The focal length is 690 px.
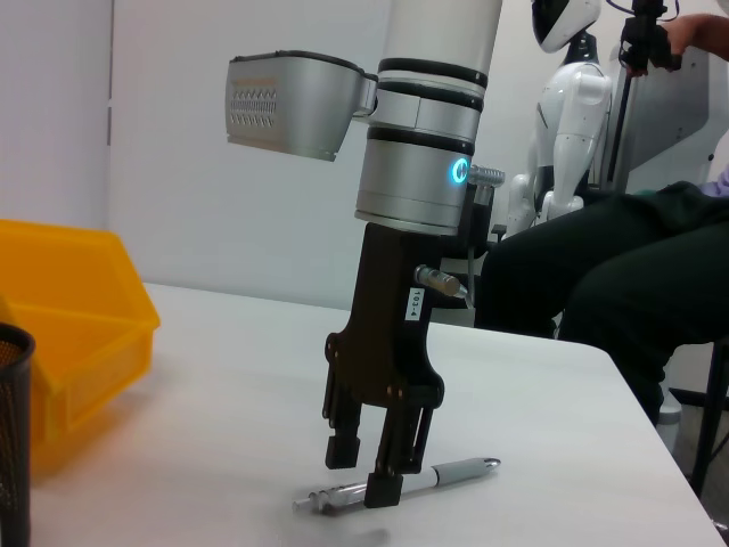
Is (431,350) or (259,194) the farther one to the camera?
(259,194)

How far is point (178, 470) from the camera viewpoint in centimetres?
42.3

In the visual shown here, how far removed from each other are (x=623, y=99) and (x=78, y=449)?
1.835 meters

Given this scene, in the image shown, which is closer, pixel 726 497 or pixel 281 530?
pixel 281 530

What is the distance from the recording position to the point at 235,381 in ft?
1.866

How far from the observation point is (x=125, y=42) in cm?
79.8

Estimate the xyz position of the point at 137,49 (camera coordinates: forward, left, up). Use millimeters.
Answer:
(798, 250, 259)

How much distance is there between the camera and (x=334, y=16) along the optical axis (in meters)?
0.759

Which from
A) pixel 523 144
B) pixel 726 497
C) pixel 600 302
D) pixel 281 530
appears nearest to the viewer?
pixel 281 530

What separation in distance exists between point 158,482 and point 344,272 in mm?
438

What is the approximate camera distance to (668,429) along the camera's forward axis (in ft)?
6.024

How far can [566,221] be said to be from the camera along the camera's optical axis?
1.210 meters

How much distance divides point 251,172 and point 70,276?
34.5cm

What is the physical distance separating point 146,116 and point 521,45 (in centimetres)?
199.2

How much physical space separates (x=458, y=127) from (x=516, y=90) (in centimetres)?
235.8

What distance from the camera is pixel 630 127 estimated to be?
1.902 meters

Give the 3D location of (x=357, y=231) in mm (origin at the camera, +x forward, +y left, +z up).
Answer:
(803, -1, 52)

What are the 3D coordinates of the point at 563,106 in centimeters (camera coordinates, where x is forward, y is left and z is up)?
(182.9, -54.1, 44.5)

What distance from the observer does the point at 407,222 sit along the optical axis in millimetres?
322

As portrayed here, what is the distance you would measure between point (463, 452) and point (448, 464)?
0.042 m

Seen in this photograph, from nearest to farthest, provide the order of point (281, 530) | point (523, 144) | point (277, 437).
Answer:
point (281, 530) < point (277, 437) < point (523, 144)

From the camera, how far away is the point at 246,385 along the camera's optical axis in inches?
22.08

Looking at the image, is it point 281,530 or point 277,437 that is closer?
point 281,530
